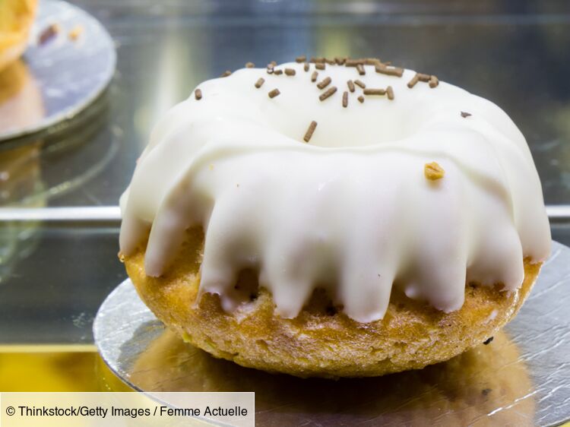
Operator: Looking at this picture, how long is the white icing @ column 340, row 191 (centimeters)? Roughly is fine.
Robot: 9 cm
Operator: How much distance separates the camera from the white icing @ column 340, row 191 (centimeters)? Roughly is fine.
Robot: 29 cm
